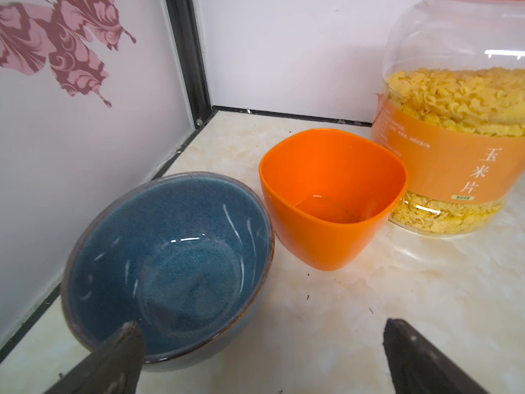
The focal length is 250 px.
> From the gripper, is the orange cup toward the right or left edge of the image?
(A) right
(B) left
A
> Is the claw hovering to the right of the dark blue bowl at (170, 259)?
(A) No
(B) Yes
B
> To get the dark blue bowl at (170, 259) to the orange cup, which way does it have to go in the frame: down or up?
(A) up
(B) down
A
